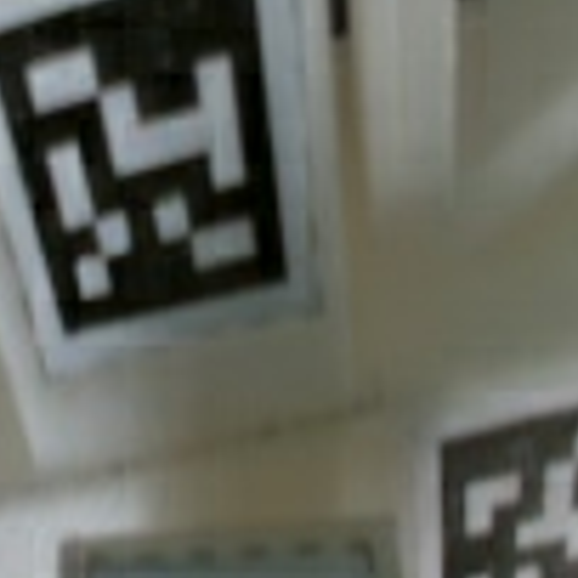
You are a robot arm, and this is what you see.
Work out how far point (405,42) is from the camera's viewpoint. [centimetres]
7.7 centimeters.

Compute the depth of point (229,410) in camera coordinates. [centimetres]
8.3 centimeters.

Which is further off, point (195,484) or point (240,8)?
Point (195,484).

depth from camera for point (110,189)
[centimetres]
7.0 centimeters.

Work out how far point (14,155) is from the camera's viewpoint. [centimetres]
6.8 centimeters.

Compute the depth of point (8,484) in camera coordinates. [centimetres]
8.6 centimeters.

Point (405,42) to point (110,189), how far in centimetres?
2.6 centimeters.

